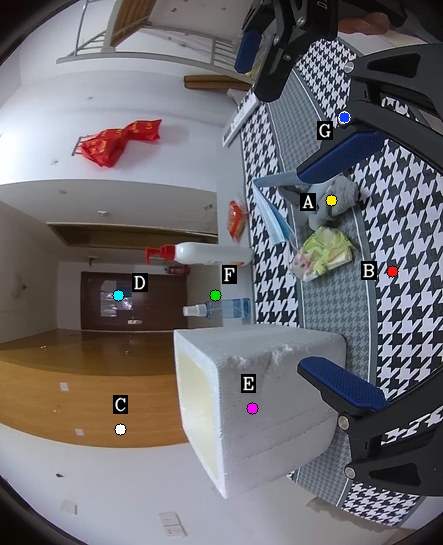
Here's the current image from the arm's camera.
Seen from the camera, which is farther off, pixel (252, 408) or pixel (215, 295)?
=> pixel (215, 295)
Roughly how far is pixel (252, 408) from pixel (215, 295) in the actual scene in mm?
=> 2487
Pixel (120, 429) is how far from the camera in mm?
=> 942
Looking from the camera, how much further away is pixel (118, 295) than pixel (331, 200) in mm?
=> 3066
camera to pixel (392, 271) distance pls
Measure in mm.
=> 167
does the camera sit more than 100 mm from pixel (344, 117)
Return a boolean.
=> False
